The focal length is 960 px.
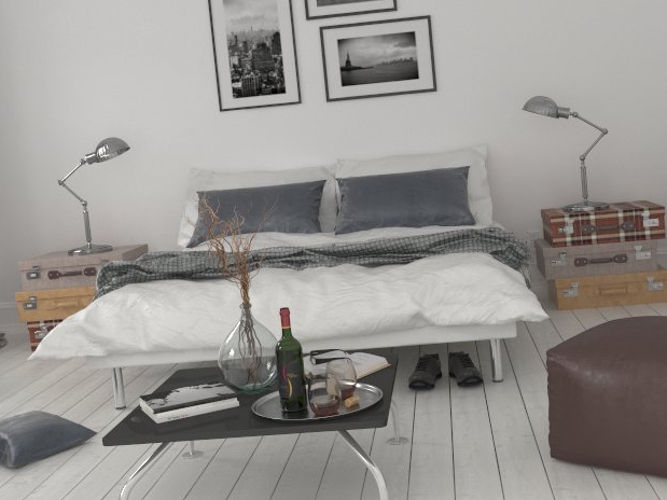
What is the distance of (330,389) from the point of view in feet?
8.95

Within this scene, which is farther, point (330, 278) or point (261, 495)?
point (330, 278)

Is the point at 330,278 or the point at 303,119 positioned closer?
the point at 330,278

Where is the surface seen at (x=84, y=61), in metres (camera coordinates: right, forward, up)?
(-1.65, 6.37, 1.25)

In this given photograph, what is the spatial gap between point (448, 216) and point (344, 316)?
1759mm

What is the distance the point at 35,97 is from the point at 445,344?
131 inches

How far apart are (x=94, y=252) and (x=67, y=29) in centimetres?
158

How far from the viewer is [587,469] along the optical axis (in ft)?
9.79

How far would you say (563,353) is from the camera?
3.00m

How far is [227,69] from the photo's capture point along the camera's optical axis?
6.27m

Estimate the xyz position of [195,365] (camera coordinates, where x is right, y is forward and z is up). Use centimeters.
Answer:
(-72, 504, -60)

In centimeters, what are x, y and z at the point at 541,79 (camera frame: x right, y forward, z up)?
(133, 606, 109)

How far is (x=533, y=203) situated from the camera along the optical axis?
616 centimetres

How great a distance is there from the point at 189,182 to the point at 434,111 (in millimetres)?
1660

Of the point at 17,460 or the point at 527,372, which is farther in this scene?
the point at 527,372

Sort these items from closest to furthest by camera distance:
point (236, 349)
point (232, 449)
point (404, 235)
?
1. point (236, 349)
2. point (232, 449)
3. point (404, 235)

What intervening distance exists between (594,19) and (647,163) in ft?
3.19

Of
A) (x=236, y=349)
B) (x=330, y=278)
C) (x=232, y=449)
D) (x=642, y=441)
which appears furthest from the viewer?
(x=330, y=278)

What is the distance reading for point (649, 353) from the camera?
2.83 meters

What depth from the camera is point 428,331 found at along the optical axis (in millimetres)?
4028

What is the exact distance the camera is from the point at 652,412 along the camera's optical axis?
9.11 feet

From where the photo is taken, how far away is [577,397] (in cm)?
294

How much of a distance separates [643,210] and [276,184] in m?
2.22
